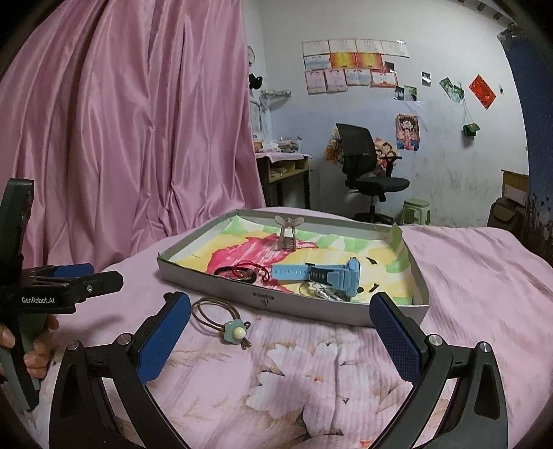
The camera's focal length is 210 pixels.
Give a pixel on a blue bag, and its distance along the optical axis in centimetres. I can't tell, because I don't see any blue bag.
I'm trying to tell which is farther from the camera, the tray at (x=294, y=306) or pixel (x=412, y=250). Pixel (x=412, y=250) is the more distant one.
